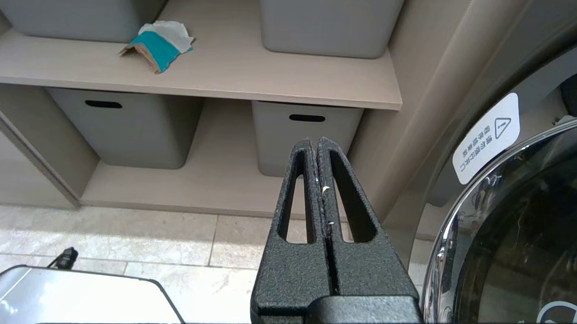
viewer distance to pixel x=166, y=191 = 35 in.
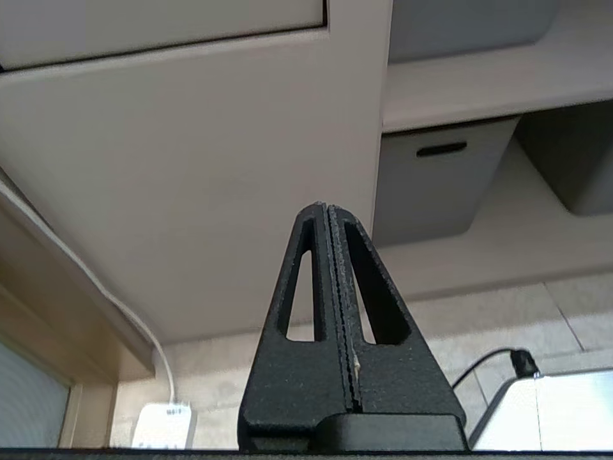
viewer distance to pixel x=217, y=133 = 16 in.
